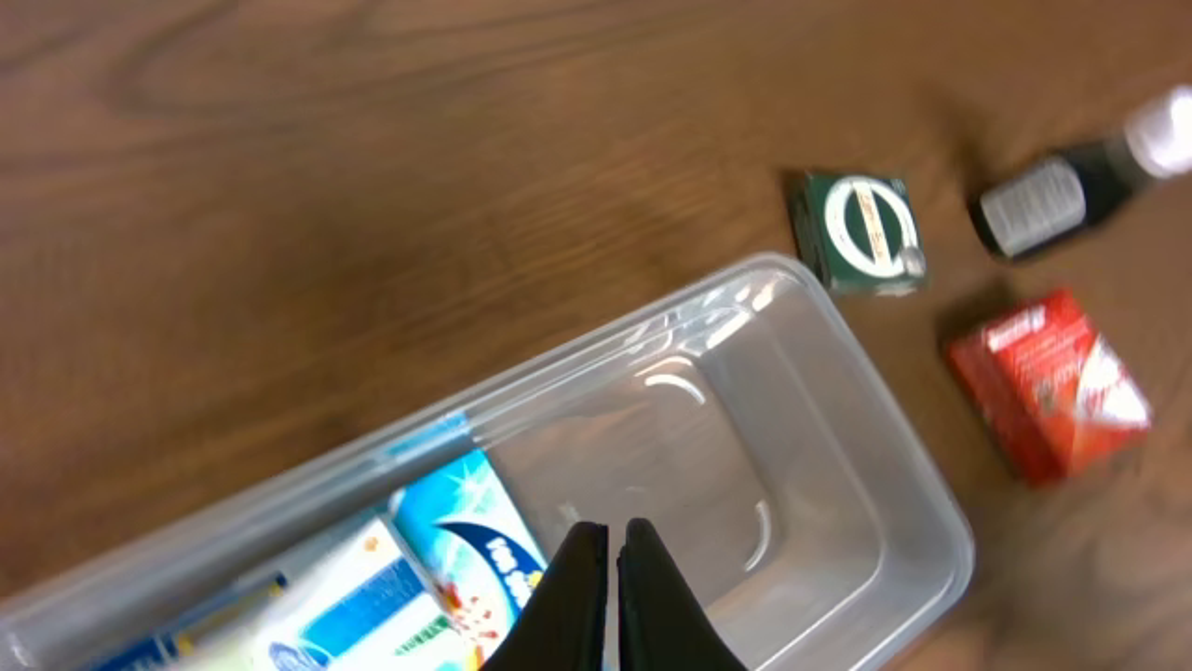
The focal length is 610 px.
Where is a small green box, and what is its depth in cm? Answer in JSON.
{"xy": [853, 224], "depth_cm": 31.4}
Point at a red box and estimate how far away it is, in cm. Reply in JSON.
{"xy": [1040, 371], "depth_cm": 30.4}
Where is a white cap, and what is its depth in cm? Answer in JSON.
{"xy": [1161, 122], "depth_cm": 27.5}
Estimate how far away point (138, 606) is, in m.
0.227
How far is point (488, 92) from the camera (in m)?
0.323
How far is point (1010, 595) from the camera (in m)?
0.308
